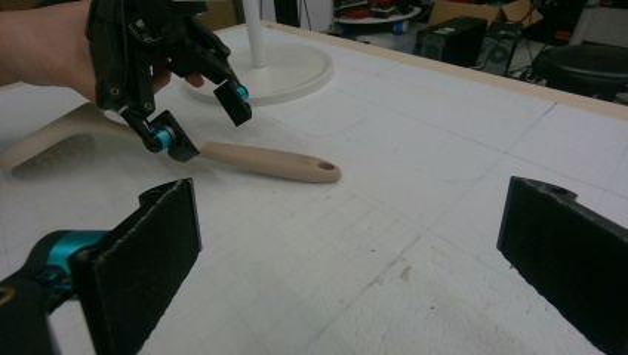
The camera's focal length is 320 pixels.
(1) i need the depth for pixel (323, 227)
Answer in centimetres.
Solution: Approximately 23 centimetres.
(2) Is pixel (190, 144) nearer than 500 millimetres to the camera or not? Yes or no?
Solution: Yes.
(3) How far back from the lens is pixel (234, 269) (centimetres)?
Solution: Approximately 20 centimetres.
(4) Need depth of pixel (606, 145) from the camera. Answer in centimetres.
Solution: Approximately 28 centimetres.
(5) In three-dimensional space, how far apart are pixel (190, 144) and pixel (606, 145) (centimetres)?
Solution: Approximately 35 centimetres.
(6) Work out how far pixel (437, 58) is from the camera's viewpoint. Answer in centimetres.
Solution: Approximately 158 centimetres.
